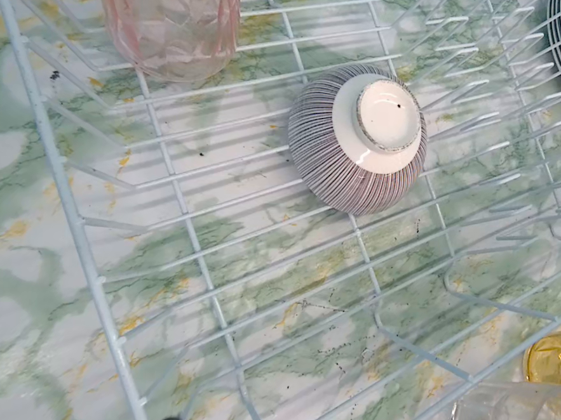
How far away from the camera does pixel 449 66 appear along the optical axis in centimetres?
40.5

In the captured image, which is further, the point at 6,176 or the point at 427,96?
the point at 427,96

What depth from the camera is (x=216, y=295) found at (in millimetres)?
329

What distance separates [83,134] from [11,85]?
47mm

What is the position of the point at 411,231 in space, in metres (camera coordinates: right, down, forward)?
(0.119, 0.018, 0.369)

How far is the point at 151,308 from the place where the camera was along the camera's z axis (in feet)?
1.053

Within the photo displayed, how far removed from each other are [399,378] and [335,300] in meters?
0.084

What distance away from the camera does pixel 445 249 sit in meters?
0.374

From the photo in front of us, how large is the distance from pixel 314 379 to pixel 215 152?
17.8 centimetres

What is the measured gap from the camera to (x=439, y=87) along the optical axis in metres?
0.399

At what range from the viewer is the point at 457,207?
1.260 ft

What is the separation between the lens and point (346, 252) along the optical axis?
35.4 cm

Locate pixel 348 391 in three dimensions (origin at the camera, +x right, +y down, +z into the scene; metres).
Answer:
(0.056, 0.133, 0.338)

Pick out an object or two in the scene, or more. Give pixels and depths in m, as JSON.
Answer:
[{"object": "bowl", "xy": [358, 138], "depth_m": 0.286}, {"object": "dish rack", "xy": [219, 249], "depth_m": 0.335}]

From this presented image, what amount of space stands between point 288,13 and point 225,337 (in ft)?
0.819

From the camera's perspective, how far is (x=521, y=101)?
422 mm

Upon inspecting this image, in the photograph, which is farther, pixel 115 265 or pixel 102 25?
pixel 102 25

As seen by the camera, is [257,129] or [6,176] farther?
[257,129]
